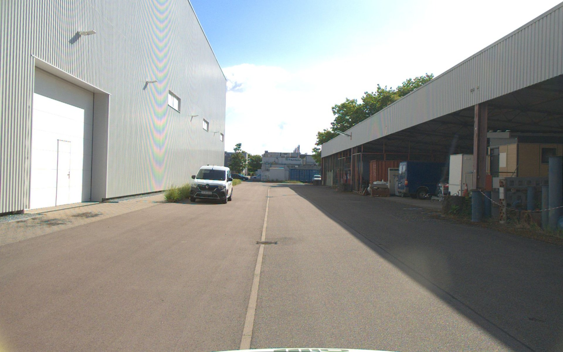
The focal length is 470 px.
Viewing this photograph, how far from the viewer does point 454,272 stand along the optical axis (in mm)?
7456

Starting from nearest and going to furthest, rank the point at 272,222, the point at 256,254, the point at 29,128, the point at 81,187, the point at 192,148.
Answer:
the point at 256,254, the point at 29,128, the point at 272,222, the point at 81,187, the point at 192,148

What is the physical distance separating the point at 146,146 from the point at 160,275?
20.2 m

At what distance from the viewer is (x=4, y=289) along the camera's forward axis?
577 cm

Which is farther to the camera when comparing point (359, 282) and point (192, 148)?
point (192, 148)

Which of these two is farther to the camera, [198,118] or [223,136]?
[223,136]

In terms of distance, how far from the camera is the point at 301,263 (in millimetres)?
8467

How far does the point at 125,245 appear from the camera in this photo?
31.4ft

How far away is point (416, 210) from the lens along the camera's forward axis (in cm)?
2039

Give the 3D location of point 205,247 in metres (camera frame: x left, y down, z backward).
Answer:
(1.71, 1.50, -10.09)

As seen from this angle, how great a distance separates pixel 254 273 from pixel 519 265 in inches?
176

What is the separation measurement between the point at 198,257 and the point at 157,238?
251 cm

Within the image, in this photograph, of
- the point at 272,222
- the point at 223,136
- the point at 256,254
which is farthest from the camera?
the point at 223,136

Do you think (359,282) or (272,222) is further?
(272,222)

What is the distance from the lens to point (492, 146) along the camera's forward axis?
20.1 metres

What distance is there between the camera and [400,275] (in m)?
7.27

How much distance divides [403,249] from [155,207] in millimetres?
12450

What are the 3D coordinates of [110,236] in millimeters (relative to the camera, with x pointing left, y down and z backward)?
(3957, 1365, -10643)

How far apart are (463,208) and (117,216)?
1165cm

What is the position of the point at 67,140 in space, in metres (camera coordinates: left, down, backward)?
(8.12, -1.15, -17.62)

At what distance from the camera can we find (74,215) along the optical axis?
1465 cm

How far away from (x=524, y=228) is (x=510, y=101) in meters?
13.2

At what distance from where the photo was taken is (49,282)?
6235mm
